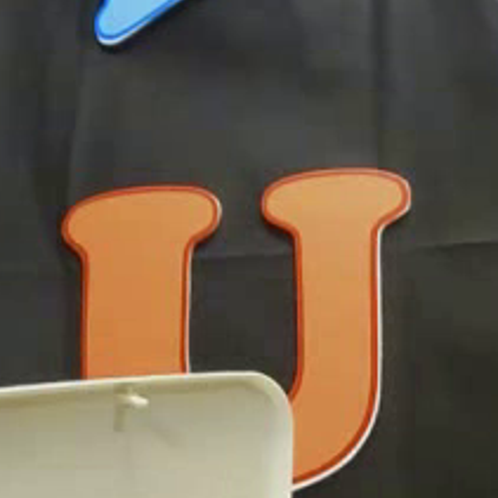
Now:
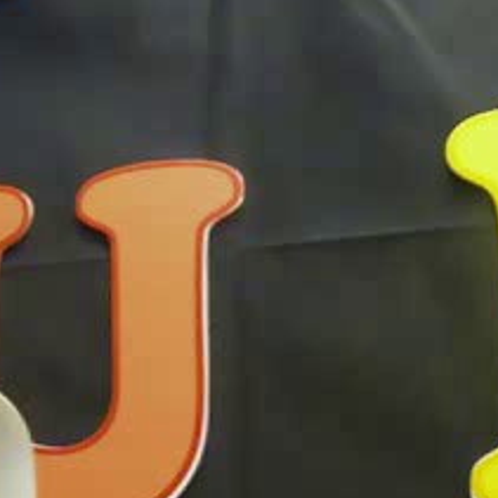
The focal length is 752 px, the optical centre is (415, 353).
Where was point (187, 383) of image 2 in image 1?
[363, 361]
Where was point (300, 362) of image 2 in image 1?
[462, 346]
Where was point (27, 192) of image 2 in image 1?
[214, 193]
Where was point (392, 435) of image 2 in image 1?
out of view
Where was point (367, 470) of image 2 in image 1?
out of view
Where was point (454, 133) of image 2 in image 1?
out of view
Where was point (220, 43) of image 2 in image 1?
[383, 65]
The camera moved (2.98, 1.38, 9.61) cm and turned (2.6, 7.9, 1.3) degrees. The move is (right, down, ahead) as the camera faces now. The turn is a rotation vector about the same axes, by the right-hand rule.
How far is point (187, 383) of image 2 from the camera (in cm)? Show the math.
In image 1: (363, 361)
Lens distortion: too large to triangulate
Depth by eye ~ 47.7 cm
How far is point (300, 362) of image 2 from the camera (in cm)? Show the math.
In image 1: (462, 346)
Lens distortion: small
Corrected for the turn = (462, 346) rotated by (-2.6, -7.9, -1.3) degrees = (358, 380)
Shift in x = 358 - 300 = 58 px
Pixels from centre = 358 - 415 = -57 px
Depth = (focal length * move right - pixels from centre * move ahead) / shift = (752 * 2.98 - (-57) * 9.61) / 58 = (2240.96 - (-547.77)) / 58 = 2788.73 / 58 = 48.1 cm
